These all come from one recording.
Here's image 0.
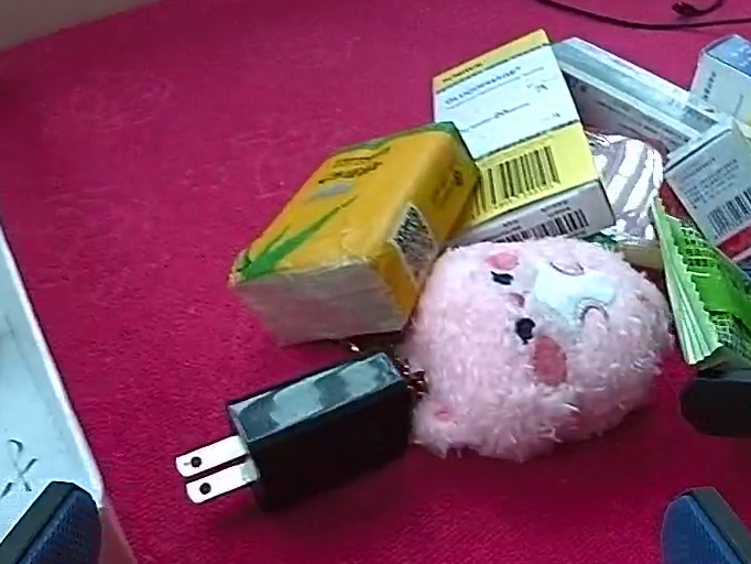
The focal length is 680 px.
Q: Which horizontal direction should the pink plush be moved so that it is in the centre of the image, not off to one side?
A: left
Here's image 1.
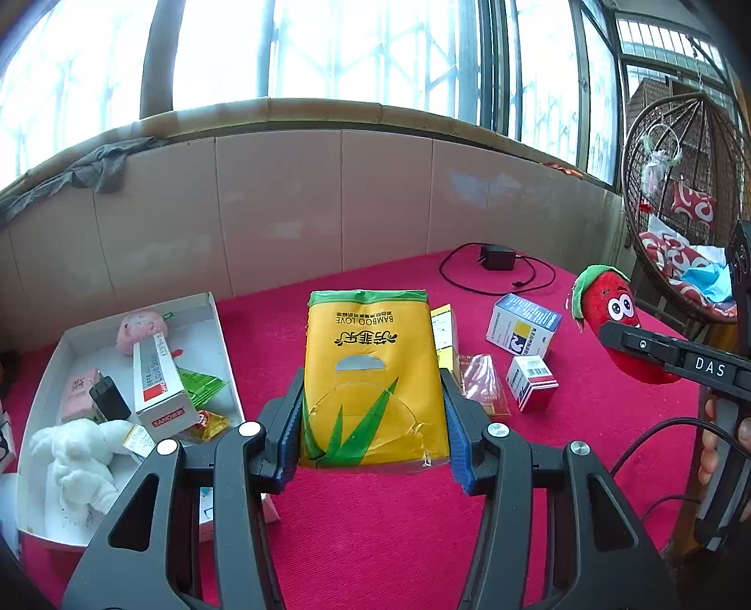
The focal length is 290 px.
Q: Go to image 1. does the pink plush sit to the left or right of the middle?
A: left
